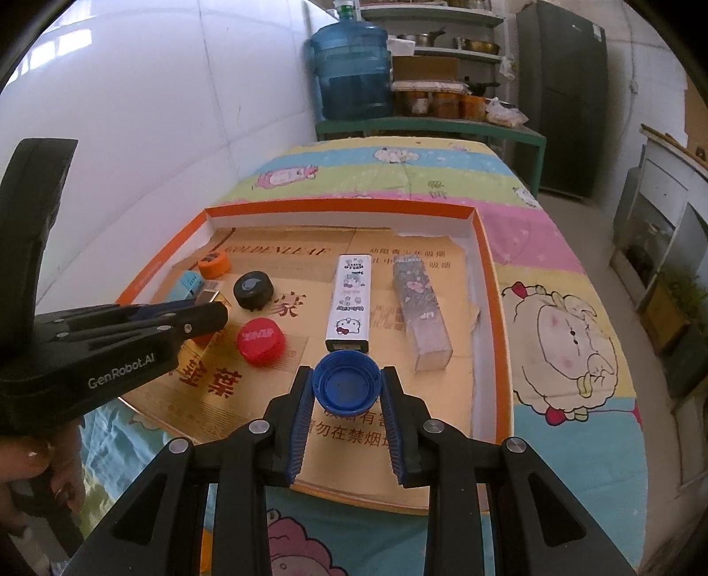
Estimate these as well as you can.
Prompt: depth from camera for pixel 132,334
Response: Around 83 millimeters

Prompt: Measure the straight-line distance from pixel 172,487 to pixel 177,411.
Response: Around 121 millimeters

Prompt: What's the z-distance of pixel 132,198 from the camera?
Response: Around 247 millimeters

